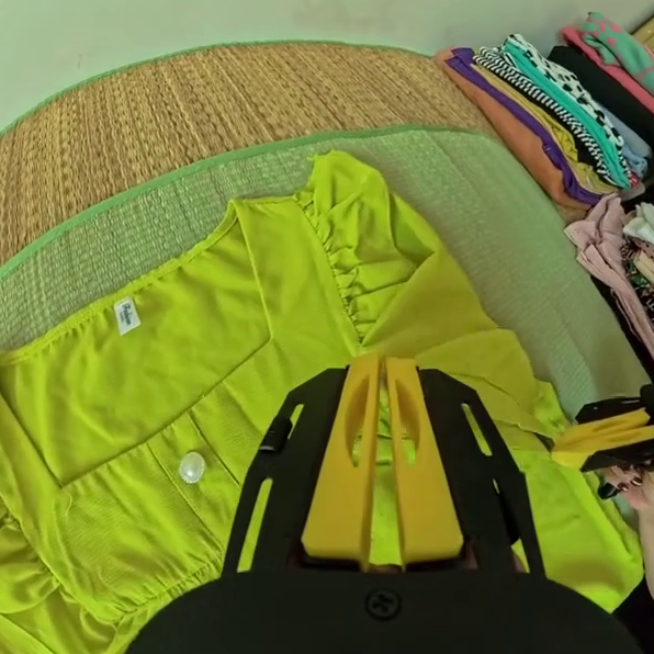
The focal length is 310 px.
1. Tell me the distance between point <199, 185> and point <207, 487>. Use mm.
260 millimetres
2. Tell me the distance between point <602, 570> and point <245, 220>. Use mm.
589 millimetres
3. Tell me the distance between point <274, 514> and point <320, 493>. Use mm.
13 millimetres
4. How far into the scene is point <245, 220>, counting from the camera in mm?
264 millimetres
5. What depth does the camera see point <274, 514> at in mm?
65 millimetres
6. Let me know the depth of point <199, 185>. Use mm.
275 millimetres
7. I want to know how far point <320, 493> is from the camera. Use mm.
69 millimetres
